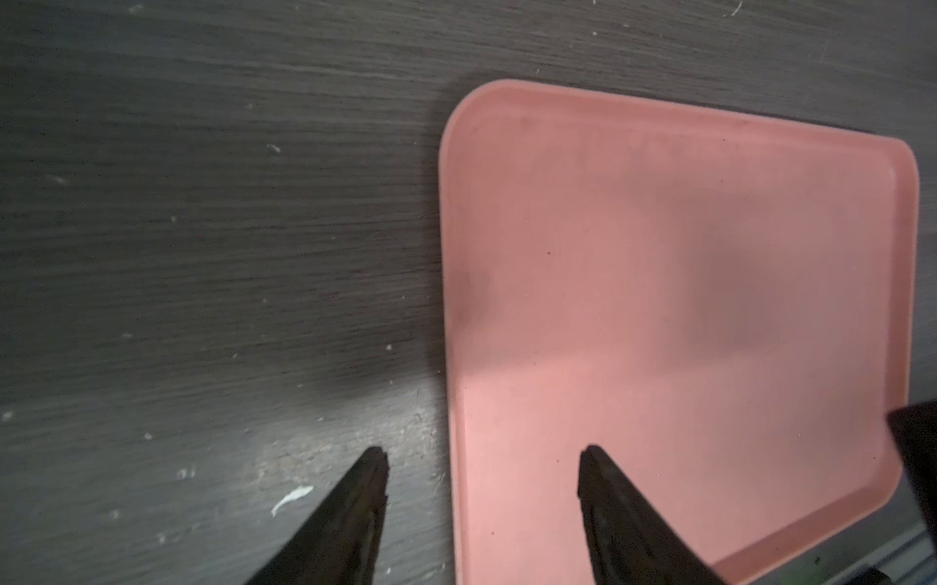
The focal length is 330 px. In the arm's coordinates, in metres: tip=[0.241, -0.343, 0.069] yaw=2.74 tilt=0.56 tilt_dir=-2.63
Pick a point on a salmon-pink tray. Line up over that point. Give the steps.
Salmon-pink tray: at (678, 252)
Going straight down, the gripper lands at: (432, 396)
Error right in the image ≈ 0.143 m
Error up in the image ≈ 0.062 m
Image right, in the arm's axes = (cos(yaw), sin(yaw)) = (cos(2.74), sin(2.74)) = (-0.920, 0.391)
Image up, in the arm's axes = (-sin(yaw), cos(yaw)) = (-0.391, -0.920)
Move = error right × image right + error up × image up = 0.143 × (-0.920, 0.391) + 0.062 × (-0.391, -0.920) = (-0.156, -0.001) m
Target = tip + move = (0.241, -0.343) + (-0.156, -0.001) = (0.085, -0.344) m
Length of the move = √((-0.156)² + (-0.001)²) = 0.156 m
Already lined up (within 0.02 m)? 0.156 ≥ 0.02, so no
